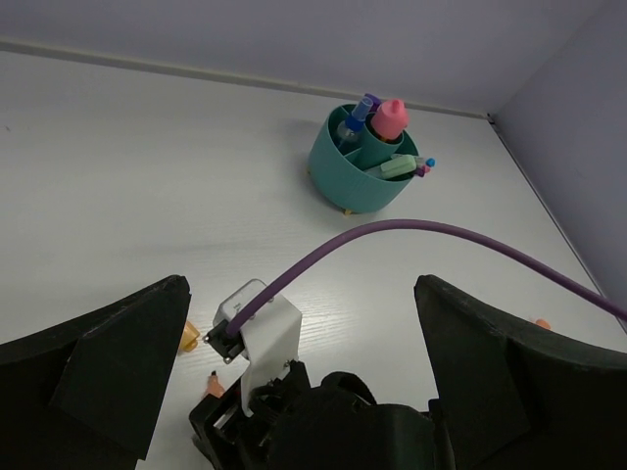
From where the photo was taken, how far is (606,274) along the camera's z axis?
29.86 inches

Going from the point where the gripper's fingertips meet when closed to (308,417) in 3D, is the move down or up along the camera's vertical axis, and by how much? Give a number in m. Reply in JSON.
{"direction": "down", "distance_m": 0.070}

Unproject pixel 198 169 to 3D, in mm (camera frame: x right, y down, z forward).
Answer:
(-156, -94, 506)

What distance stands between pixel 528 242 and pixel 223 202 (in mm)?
567

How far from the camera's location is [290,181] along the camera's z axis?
56.0cm

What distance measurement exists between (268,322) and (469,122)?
2.615 ft

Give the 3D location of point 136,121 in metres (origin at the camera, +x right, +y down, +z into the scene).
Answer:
(-0.239, -0.158, 0.506)

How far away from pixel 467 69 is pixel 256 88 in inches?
17.83

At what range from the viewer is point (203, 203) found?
0.48m

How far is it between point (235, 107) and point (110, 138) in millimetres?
194

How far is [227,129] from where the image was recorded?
0.56 meters

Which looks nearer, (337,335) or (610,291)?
(337,335)

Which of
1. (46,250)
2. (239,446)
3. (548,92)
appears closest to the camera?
(239,446)

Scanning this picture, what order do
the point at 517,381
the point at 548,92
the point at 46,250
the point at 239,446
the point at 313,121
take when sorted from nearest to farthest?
the point at 517,381 < the point at 239,446 < the point at 46,250 < the point at 313,121 < the point at 548,92

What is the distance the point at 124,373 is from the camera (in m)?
0.10

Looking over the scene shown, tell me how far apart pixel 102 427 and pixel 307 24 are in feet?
2.11

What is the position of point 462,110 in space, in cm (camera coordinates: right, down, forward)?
(34.4, -30.6, 89.3)

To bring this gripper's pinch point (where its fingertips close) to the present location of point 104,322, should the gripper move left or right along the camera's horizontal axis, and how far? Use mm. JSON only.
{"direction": "left", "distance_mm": 47}

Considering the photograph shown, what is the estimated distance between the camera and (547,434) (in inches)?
2.67

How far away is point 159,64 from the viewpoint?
57.9cm

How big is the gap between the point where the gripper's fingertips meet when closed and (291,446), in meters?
0.09

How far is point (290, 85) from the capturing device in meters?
0.68

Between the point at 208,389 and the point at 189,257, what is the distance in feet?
0.48

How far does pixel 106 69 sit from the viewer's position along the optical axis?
1.748 ft

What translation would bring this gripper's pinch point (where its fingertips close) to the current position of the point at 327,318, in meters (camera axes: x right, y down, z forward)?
(0.020, 0.079, 0.317)

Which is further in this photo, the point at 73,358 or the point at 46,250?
the point at 46,250

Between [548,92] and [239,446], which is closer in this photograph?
[239,446]
